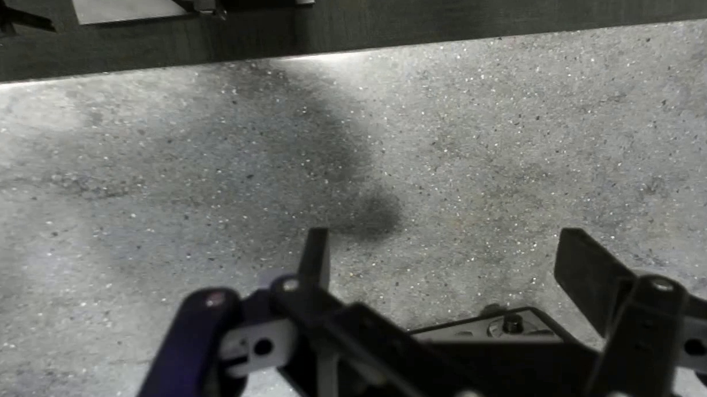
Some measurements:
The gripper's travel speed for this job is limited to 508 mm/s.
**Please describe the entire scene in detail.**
A speckled grey surface fills most of the view, with a soft dark shadow falling across its left half. The black fingers of a gripper extend into the frame from the bottom edge, open and holding nothing. A dark band runs along the top, where parts of a pale object and some dark items are partly visible.

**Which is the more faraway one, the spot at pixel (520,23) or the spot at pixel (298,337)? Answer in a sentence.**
Between the spot at pixel (520,23) and the spot at pixel (298,337), the greater distance from the camera belongs to the spot at pixel (520,23).

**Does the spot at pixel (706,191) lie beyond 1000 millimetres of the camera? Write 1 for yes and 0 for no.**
0

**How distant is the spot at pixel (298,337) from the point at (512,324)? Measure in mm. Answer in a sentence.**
The distance from the point at (512,324) to the spot at pixel (298,337) is 384 millimetres.

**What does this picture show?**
The picture shows a black two-fingered gripper held open over a bare, speckled grey surface with a dark strip beyond its far edge.

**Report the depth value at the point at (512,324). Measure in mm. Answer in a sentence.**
The range from the camera to the point at (512,324) is 437 millimetres.

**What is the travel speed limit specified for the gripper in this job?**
The specified travel speed limit is 508 mm/s.

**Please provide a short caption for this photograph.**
Open black gripper above a speckled grey surface

